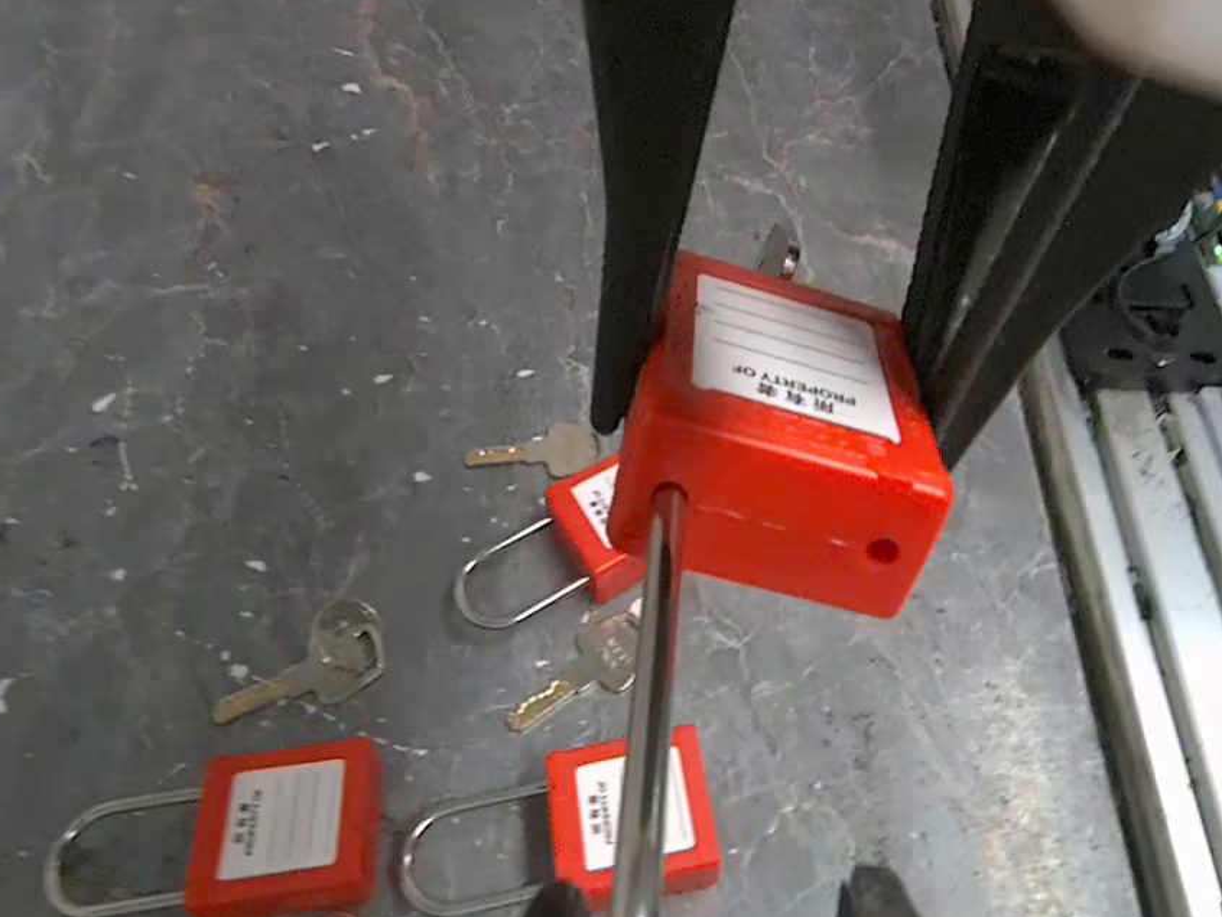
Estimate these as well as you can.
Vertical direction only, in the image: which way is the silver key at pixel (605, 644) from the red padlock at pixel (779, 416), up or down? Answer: Down
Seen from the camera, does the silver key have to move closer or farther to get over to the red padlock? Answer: Closer
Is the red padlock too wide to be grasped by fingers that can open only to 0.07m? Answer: Nope
